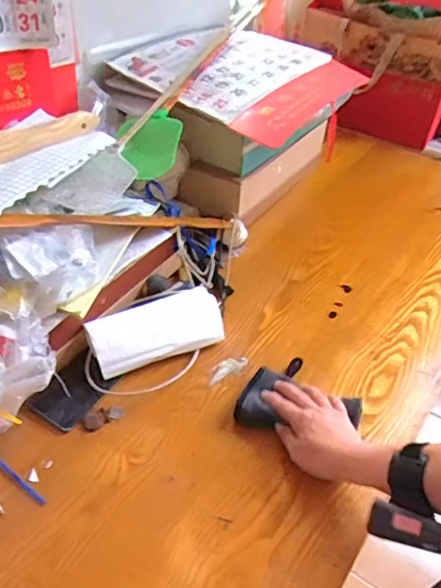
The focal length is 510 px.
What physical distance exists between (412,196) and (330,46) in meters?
0.471

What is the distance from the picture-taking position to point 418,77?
122.1 cm

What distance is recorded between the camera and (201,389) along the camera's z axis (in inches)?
27.04

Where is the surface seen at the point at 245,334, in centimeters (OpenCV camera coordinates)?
(3.8, 6.2, 77.1)

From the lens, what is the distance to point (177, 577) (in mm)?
499

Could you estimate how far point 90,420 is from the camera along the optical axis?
0.639 meters

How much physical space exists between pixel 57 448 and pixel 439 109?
1211mm

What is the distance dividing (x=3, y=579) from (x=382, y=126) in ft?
4.233

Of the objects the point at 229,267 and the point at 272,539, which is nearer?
the point at 272,539

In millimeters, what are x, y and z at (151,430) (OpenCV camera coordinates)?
(-88, 173, 634)

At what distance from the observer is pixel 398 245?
0.942m

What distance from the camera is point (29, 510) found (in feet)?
1.799

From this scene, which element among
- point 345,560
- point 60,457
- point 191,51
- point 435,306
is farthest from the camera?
point 191,51

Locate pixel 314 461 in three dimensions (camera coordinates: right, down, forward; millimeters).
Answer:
(106, 188, 563)

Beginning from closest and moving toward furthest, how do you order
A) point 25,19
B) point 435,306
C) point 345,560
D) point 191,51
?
point 345,560, point 25,19, point 435,306, point 191,51

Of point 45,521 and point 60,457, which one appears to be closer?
point 45,521

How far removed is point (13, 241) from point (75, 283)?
9.2 centimetres

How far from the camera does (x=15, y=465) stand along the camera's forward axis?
588mm

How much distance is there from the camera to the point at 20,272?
0.581m

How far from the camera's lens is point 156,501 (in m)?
0.563

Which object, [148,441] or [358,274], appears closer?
[148,441]

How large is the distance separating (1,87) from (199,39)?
16.99 inches

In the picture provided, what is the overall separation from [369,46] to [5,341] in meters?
1.068
